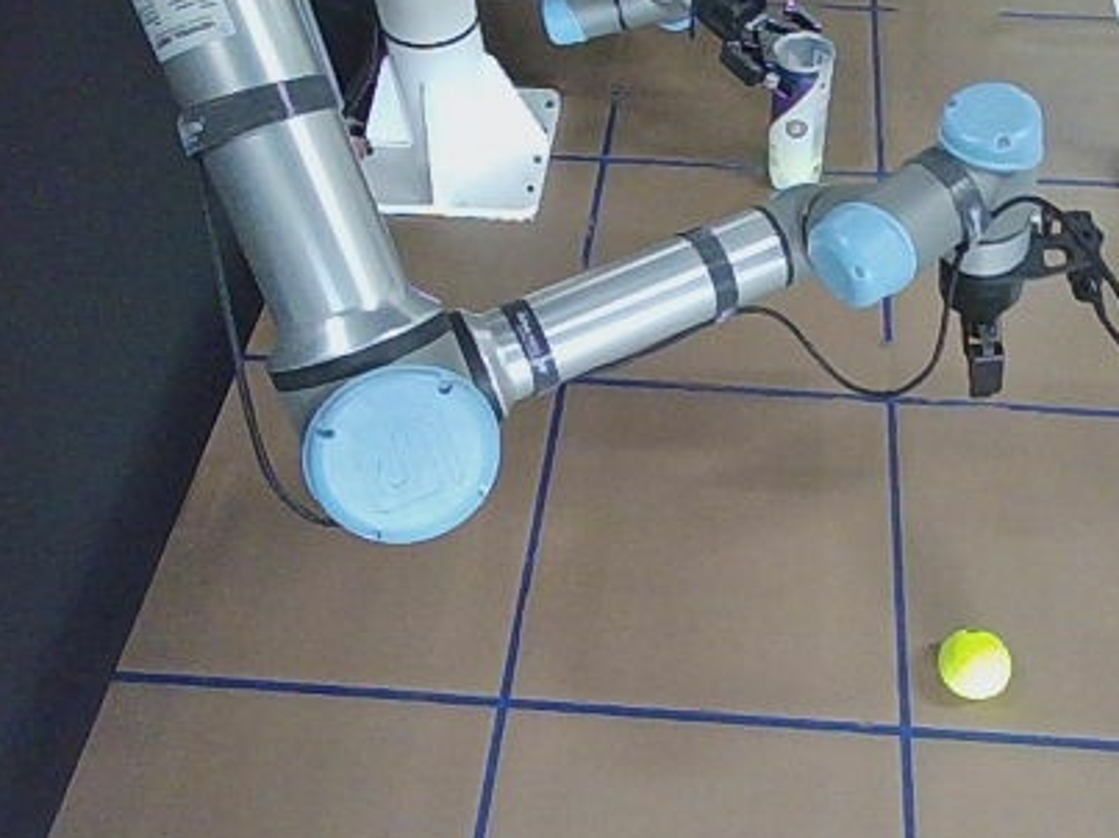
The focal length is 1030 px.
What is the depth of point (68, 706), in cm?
111.3
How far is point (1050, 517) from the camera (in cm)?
114.5
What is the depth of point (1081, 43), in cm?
164.0
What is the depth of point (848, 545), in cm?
112.6
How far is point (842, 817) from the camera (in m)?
0.960
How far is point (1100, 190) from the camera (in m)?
1.449
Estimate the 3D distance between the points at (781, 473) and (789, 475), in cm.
1.0
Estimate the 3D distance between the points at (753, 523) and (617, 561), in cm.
15.7
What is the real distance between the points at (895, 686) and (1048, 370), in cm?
46.4
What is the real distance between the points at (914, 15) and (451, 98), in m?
0.809
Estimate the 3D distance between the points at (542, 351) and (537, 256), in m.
0.604
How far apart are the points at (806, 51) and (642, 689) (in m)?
0.824
